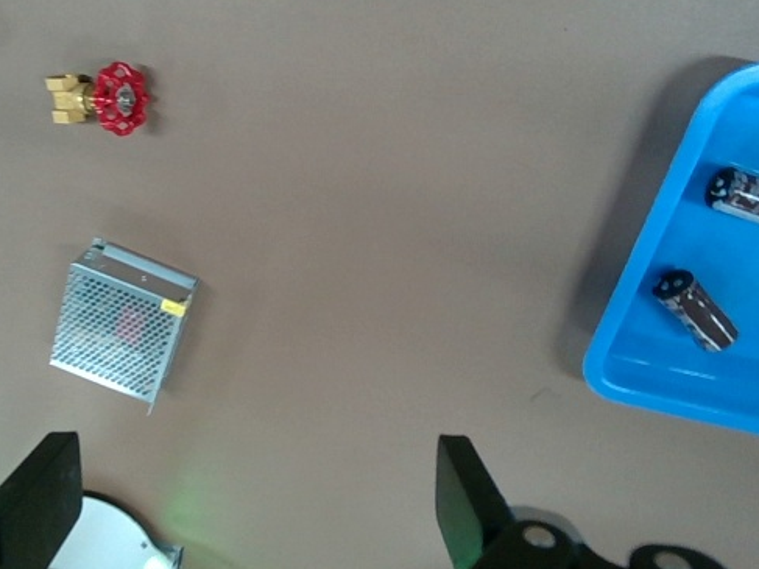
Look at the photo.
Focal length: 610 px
> Assuming grippers parked at each side edge of the image and the closer one picks things up, will the right gripper pick up the blue tray at pixel (646, 364)?
yes
> Is 'go left' good advice for getting the gripper to the dark cylindrical capacitor at pixel (739, 194), judging by the camera view?
no
> If I tell the robot to shift its gripper rightward in the camera frame, will that help it reach the dark cylindrical capacitor at pixel (739, 194)?
yes
